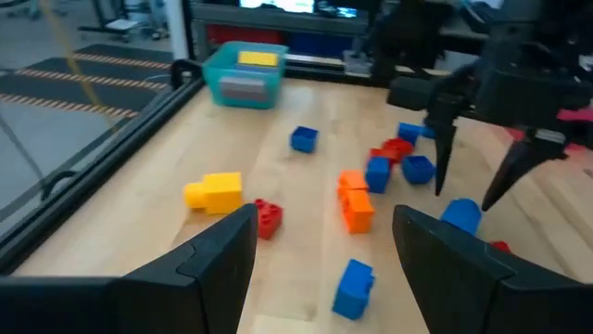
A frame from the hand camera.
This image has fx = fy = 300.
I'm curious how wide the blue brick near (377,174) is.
approximately 27 mm
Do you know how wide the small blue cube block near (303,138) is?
approximately 35 mm
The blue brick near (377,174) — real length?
approximately 43 mm
